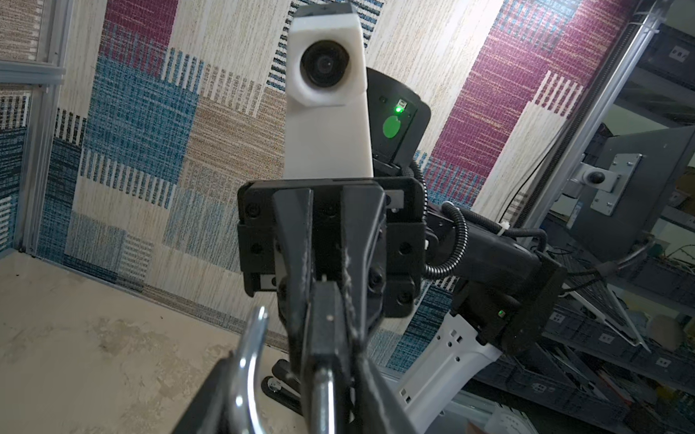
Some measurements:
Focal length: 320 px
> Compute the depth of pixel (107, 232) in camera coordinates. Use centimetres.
67.6 cm.
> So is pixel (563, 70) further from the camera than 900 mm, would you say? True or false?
False.
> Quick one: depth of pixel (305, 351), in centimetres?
9.7 cm.
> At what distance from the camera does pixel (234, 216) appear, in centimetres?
69.5 cm.
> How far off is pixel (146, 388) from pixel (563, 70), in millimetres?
936 mm.
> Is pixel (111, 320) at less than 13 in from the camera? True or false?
False.
